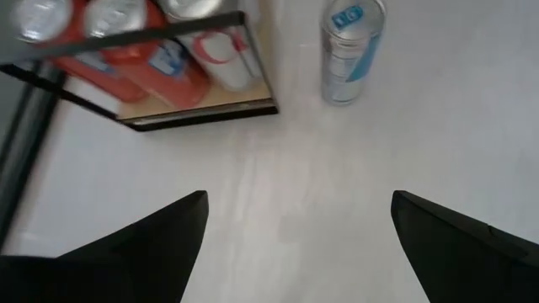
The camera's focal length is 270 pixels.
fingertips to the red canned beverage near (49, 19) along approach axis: 135 mm
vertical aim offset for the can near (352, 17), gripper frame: up by 84 mm
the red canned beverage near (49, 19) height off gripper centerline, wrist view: up by 82 mm
